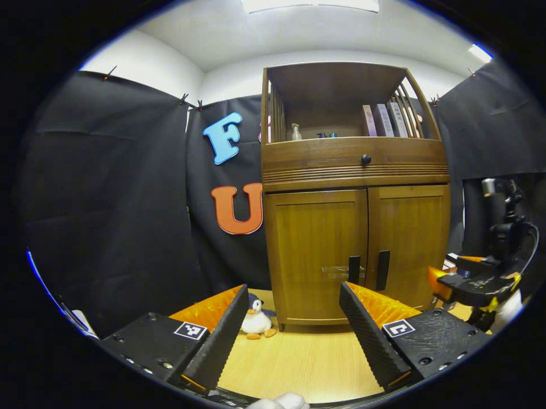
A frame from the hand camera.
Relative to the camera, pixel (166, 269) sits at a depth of 29.5 in.
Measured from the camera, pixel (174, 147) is 34.5 in away.
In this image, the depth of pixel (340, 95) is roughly 24.7 in.
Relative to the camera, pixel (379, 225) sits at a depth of 15.6 in.
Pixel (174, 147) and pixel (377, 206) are 40.2 in apart.
